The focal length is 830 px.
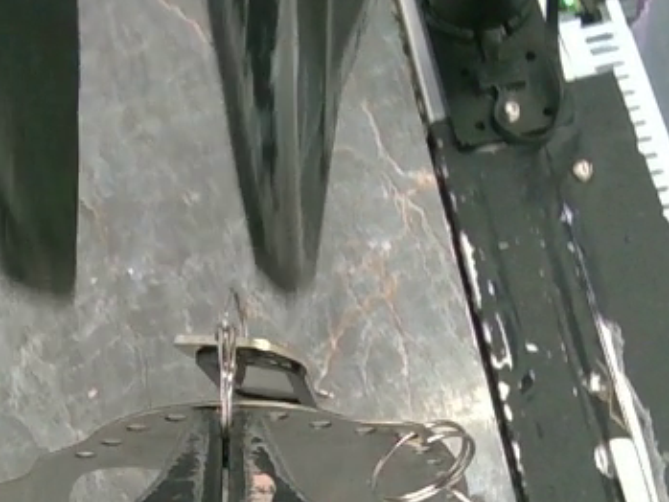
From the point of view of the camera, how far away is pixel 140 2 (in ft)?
1.922

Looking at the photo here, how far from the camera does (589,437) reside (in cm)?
44.4

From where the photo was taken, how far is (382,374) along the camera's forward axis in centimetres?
46.7

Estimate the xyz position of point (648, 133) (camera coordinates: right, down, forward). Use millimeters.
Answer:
(179, -66, 509)

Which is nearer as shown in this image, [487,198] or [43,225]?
[43,225]

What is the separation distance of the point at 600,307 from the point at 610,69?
15.2 centimetres

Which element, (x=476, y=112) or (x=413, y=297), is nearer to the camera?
(x=413, y=297)

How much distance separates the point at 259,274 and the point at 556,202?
0.176m

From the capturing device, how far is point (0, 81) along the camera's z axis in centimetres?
10.0

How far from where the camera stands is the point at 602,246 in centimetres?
48.4

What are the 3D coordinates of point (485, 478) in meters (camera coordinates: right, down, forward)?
(0.079, 0.121, 0.441)

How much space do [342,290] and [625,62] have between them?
22.0cm

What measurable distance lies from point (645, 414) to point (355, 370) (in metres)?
0.152

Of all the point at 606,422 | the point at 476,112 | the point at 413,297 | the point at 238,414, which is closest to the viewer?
the point at 238,414

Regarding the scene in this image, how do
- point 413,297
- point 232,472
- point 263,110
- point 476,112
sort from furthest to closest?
point 476,112
point 413,297
point 232,472
point 263,110

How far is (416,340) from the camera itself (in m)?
0.473

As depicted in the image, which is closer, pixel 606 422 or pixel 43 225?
pixel 43 225

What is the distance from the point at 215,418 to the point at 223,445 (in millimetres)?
13

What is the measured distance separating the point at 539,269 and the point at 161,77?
0.274m

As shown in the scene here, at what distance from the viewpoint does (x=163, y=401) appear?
47.0 cm

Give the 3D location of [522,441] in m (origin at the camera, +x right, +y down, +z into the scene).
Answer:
(0.098, 0.102, 0.446)

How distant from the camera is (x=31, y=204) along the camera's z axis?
0.346 feet

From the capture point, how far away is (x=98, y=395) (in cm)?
47.4
